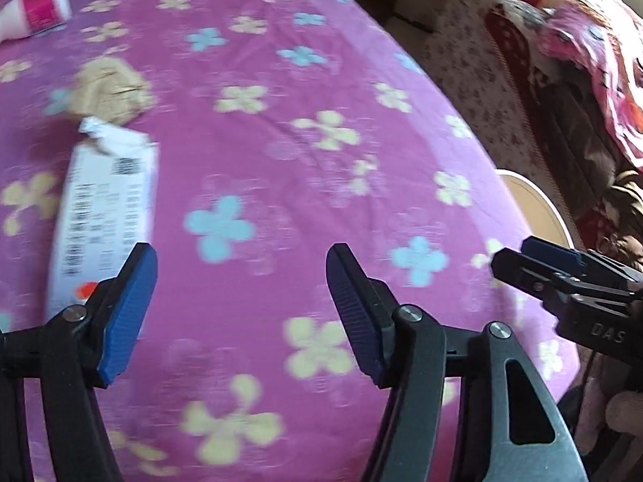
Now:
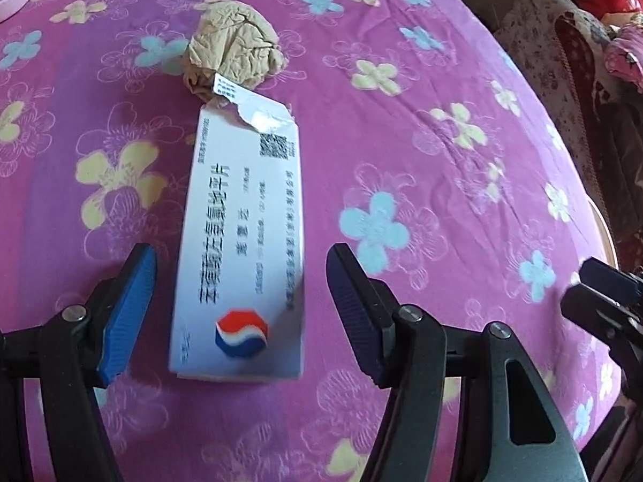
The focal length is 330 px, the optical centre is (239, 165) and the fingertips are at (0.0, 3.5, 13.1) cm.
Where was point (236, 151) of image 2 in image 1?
[97, 172]
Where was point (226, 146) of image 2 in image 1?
[90, 169]
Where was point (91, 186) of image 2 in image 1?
[11, 206]
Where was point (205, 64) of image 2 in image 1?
[79, 111]
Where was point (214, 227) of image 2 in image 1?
[76, 227]
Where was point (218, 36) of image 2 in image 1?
[86, 88]
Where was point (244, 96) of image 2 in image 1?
[109, 131]
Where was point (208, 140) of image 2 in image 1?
[77, 166]
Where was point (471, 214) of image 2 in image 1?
[326, 208]
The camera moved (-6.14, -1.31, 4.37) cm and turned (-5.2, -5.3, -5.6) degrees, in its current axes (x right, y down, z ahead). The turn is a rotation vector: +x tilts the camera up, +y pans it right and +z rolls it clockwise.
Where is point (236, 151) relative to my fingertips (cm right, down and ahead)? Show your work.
In image 1: (97, 172)
Lens distortion: too large to triangulate
Estimated depth ~ 13.6 cm
Right of the camera = (x - centre x) * depth / focal length = (236 - 239) * 13.6 / 330 = -0.1 cm
Down from the camera = (y - centre y) * depth / focal length = (151 - 165) * 13.6 / 330 = -0.6 cm
Offset = (right, down, depth) - fingertips = (-0.1, -0.6, 13.6) - (0.0, 3.5, 13.1) = (-0.1, -4.1, 0.5) cm
Between the fingers? no
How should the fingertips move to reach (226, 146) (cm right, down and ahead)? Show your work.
In image 1: (90, 169)
Lens distortion: too large to triangulate
Estimated depth ~ 13.7 cm
Right of the camera = (x - centre x) * depth / focal length = (226 - 239) * 13.7 / 330 = -0.5 cm
Down from the camera = (y - centre y) * depth / focal length = (146 - 165) * 13.7 / 330 = -0.8 cm
Offset = (right, down, depth) - fingertips = (-0.5, -0.8, 13.7) - (0.0, 3.5, 13.1) = (-0.5, -4.3, 0.6) cm
Between the fingers? no
